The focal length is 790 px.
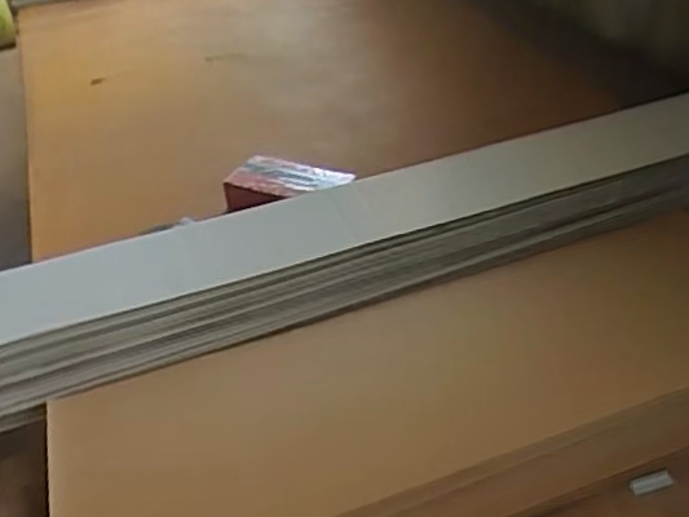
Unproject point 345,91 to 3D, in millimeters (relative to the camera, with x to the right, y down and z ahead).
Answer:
(2, -266, 1257)

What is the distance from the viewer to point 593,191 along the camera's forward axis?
2.793 ft

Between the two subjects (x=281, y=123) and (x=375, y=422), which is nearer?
(x=375, y=422)

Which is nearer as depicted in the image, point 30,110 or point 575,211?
point 575,211

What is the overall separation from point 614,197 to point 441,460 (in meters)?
0.396

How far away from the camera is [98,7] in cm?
147.7

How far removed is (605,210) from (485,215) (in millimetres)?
152

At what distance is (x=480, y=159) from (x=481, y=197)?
0.214 ft

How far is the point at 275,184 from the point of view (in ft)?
3.090

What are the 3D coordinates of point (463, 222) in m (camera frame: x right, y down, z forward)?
(0.122, -0.036, 0.807)

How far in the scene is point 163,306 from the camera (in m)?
0.737

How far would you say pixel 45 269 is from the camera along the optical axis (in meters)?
0.801

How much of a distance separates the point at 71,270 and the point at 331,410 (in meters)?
0.316

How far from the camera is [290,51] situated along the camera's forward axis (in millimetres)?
1330

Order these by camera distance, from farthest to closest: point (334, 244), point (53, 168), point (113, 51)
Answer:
1. point (113, 51)
2. point (53, 168)
3. point (334, 244)

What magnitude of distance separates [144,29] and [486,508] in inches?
42.83

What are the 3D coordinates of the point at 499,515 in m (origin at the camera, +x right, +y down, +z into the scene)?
(0.115, 0.191, 0.591)

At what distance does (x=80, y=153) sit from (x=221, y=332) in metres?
0.540

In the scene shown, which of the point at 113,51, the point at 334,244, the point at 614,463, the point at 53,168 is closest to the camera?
the point at 614,463

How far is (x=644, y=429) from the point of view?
62.3 cm

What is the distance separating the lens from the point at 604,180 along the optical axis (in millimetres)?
856

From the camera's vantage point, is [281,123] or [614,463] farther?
[281,123]

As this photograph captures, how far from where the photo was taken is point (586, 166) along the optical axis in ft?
2.807
